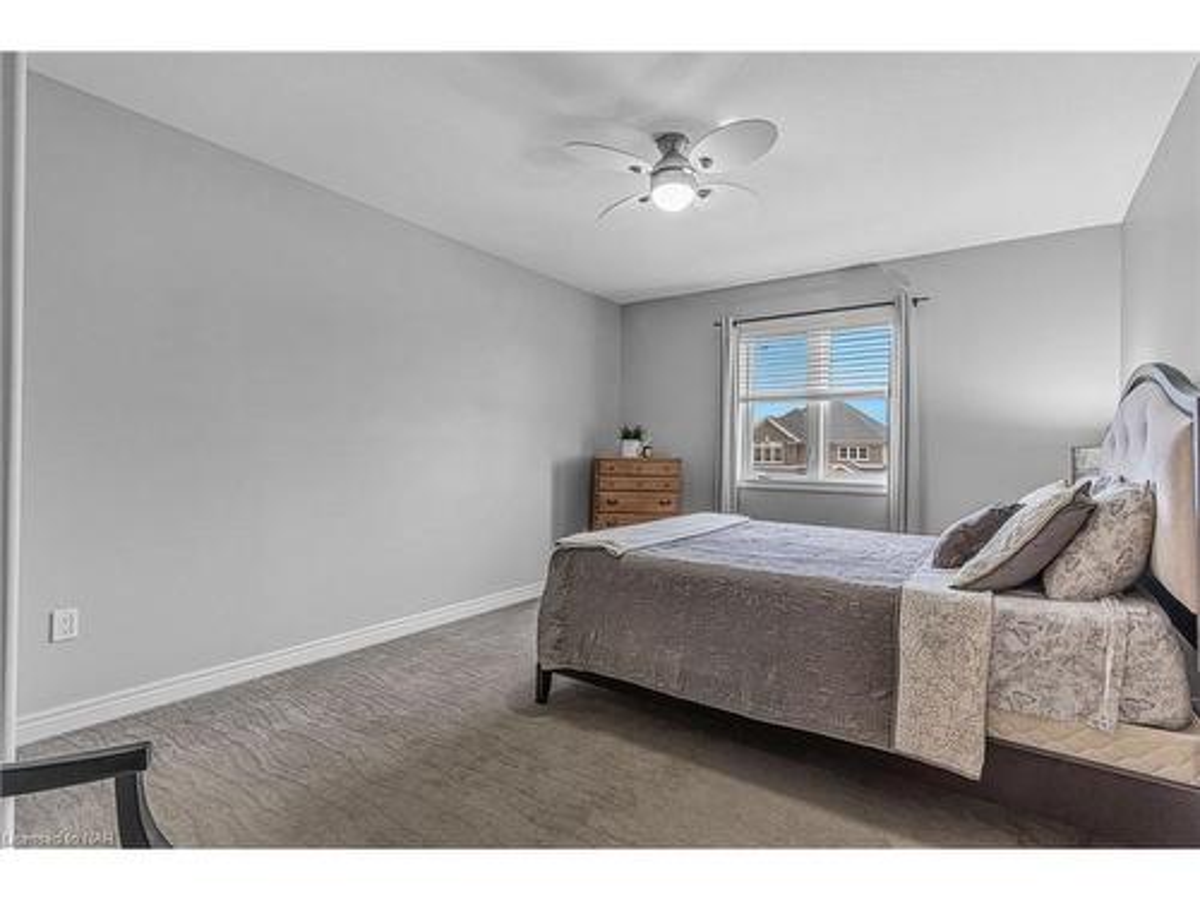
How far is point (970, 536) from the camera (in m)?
2.081
